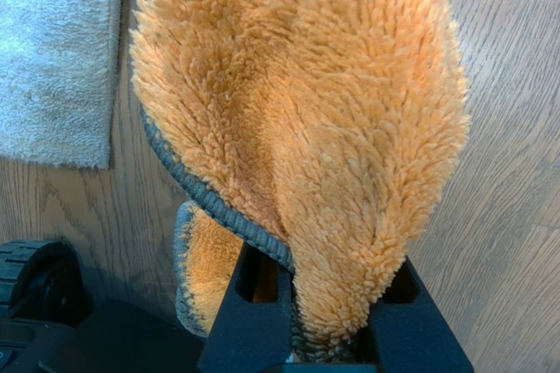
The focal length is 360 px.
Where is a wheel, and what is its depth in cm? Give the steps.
Pixel: (23, 257)
Edge pixels: (1, 245), (25, 293)
Size in pixels = √((25 - 1)² + (293 - 245)²) = 54 px
Actual size ≈ 6.3 cm
Distance from the camera = focal length · actual size / size in pixels = 360 · 6.3 / 54 = 42.0 cm
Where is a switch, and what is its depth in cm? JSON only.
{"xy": [0, 355], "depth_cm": 35.0}
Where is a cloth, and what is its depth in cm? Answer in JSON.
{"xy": [21, 55], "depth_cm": 37.5}
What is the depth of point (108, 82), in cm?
39.9
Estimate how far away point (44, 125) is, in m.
0.40
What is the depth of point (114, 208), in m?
0.48
